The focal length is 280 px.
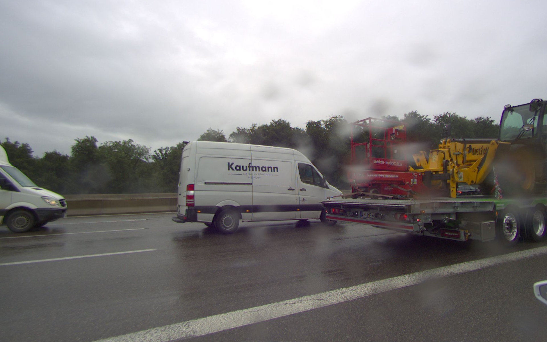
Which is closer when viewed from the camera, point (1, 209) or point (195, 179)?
point (195, 179)

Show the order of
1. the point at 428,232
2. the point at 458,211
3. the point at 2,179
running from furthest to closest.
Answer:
the point at 2,179 → the point at 428,232 → the point at 458,211

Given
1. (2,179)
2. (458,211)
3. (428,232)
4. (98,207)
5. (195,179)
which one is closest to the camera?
(458,211)

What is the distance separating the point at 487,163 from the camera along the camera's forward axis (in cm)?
771

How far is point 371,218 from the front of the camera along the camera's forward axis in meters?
5.37

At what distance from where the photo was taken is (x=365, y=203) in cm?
561

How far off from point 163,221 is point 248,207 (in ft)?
7.73

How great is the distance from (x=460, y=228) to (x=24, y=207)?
12.3 meters

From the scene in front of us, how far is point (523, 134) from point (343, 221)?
5419mm

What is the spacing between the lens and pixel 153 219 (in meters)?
16.9

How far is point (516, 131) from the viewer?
7401 mm

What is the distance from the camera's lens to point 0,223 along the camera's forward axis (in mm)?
8747

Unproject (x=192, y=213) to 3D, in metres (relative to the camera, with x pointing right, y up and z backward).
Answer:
(-2.25, -1.05, -7.60)

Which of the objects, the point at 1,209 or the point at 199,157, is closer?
the point at 199,157

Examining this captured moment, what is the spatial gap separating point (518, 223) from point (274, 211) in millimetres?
6063

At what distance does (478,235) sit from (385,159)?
8.02 feet

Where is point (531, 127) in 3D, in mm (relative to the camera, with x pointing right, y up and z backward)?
(7397, 1273, -8122)

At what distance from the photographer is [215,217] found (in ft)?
25.9

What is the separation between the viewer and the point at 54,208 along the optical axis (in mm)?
10423

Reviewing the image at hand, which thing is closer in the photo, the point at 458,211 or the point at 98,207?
the point at 458,211

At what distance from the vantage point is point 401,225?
4772 millimetres

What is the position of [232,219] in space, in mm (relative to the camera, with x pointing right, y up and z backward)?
(-1247, -1271, -8040)

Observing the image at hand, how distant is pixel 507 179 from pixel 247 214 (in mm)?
6628
